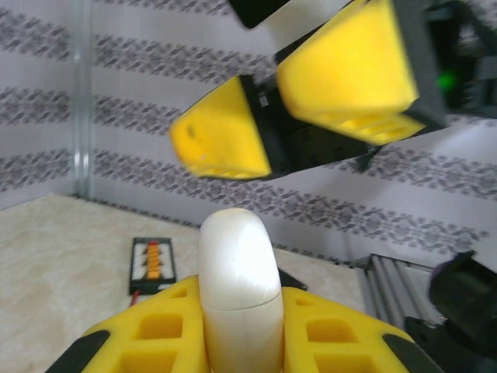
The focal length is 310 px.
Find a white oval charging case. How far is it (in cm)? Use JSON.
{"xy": [237, 284], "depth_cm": 6.8}
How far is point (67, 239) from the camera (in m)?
0.538
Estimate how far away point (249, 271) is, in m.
0.070
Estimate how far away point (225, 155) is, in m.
0.149
